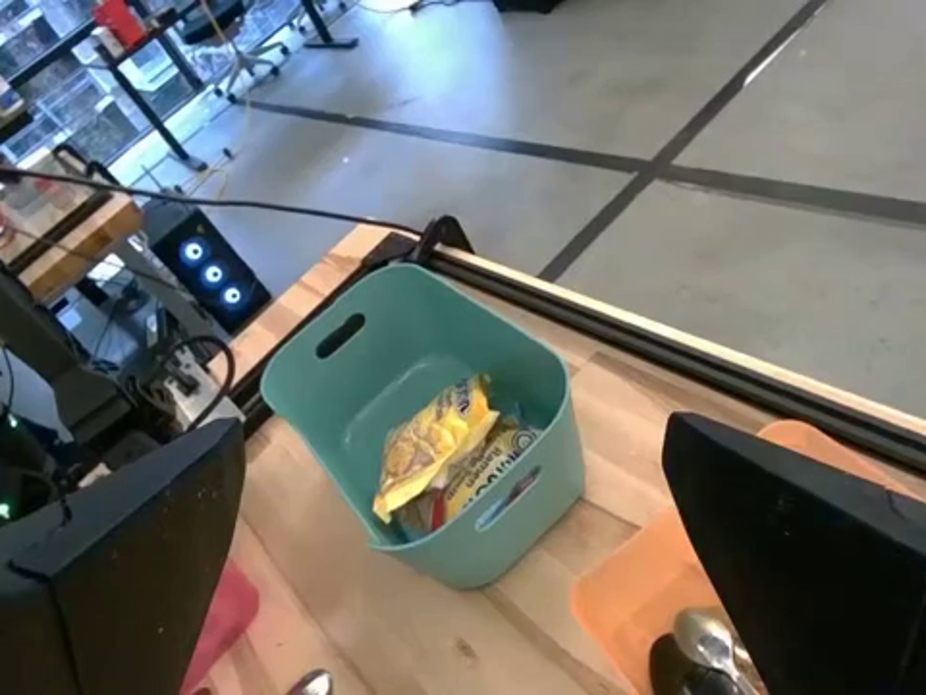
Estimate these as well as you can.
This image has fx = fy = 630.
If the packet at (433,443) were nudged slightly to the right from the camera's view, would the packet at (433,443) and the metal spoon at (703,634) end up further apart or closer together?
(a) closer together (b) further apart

a

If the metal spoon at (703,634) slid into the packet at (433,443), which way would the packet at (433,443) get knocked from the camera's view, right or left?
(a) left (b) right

a

